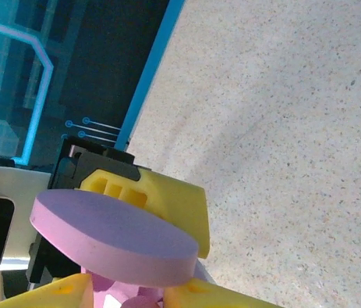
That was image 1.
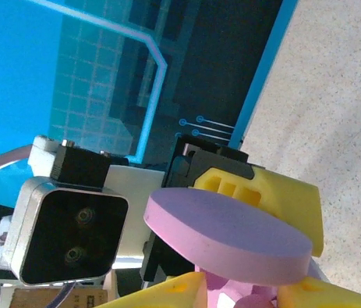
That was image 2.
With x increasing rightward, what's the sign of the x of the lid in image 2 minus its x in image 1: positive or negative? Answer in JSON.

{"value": "positive"}

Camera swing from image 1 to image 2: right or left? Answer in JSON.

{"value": "left"}

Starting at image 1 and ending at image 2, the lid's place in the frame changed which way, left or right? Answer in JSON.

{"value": "right"}

